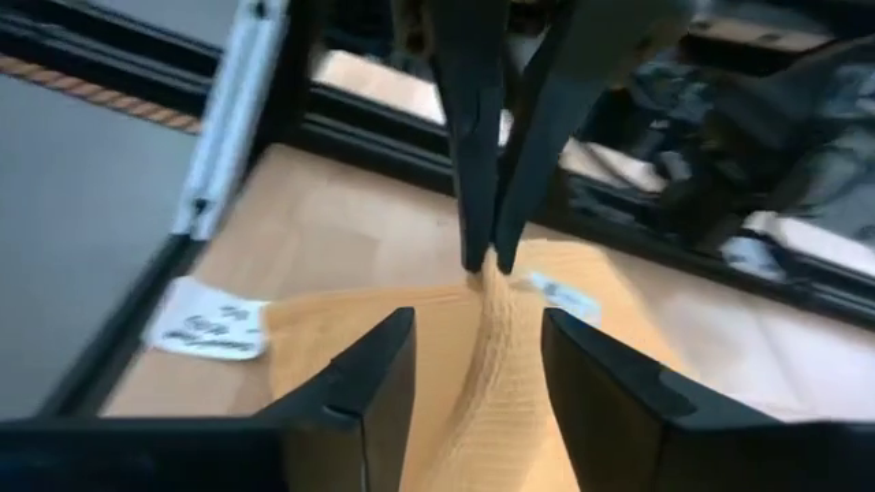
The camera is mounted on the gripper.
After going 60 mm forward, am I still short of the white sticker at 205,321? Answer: Yep
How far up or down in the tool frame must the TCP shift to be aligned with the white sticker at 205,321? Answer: Down 52 mm
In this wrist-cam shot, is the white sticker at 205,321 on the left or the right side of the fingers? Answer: Left
